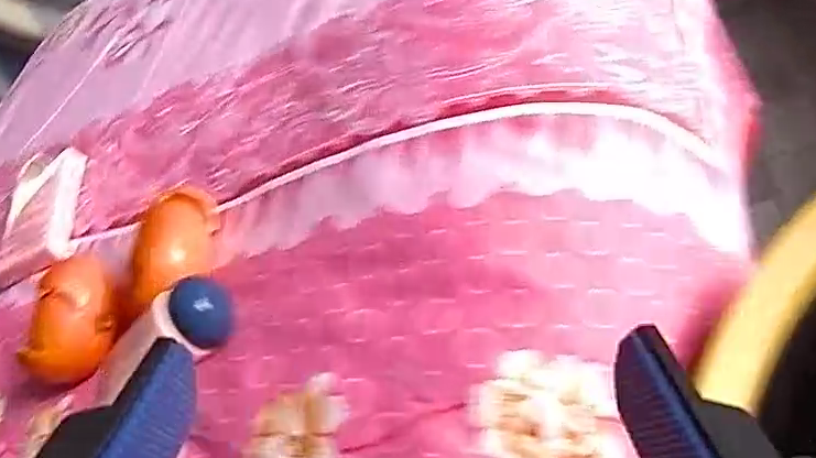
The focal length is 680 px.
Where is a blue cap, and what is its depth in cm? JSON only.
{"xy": [198, 306], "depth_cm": 27.5}
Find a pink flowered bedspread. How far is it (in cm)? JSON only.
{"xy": [456, 88], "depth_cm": 31.9}
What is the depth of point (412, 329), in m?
0.241
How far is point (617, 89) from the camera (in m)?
0.295
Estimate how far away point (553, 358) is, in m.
0.215
